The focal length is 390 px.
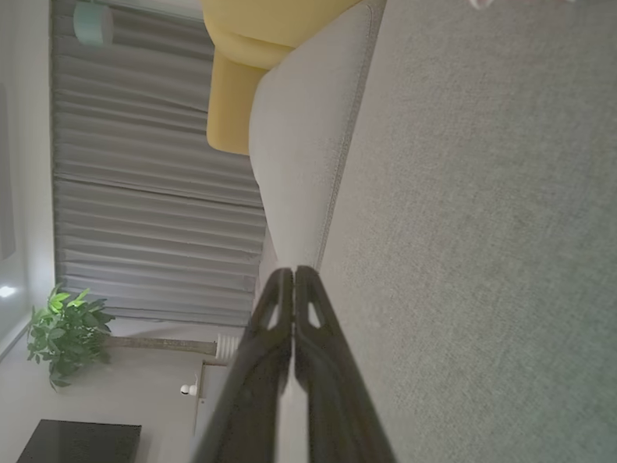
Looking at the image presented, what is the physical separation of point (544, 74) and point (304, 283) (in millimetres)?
140

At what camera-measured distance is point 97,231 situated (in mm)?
3698

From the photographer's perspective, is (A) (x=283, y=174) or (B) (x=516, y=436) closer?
(B) (x=516, y=436)

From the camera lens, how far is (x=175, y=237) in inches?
151.40

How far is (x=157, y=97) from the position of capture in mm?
3375

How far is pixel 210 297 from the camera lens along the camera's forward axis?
13.613 feet

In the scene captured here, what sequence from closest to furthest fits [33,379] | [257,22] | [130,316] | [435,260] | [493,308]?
[493,308] → [435,260] → [257,22] → [33,379] → [130,316]

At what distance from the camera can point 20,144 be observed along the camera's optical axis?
10.704 ft

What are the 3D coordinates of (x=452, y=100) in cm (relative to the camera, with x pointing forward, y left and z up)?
(22.0, -7.9, 7.2)

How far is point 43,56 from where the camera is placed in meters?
3.07

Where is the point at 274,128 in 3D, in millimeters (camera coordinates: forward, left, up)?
(1215, 106, 321)

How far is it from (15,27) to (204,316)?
310.1 centimetres

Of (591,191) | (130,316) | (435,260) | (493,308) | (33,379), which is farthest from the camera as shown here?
(130,316)

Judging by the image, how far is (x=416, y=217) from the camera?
0.767 feet

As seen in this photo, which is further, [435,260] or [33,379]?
[33,379]

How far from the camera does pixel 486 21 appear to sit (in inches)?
7.98

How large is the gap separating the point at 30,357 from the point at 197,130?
95.39 inches

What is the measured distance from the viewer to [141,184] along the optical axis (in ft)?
11.83

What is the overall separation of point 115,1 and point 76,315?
2.59 metres

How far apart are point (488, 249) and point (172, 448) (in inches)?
121.48

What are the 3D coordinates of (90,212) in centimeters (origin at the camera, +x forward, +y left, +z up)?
(362.5, 211.3, 18.1)

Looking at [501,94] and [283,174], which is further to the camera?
[283,174]

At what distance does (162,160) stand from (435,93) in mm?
3662
